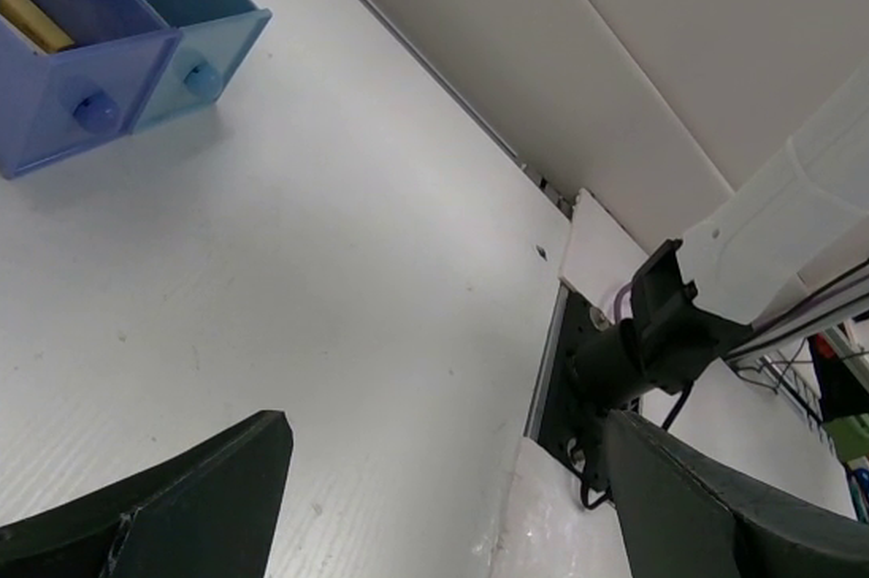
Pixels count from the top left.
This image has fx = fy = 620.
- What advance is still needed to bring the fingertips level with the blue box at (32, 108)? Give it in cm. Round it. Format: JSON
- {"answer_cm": 16}
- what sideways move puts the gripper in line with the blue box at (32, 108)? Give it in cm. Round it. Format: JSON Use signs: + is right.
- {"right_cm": -18}
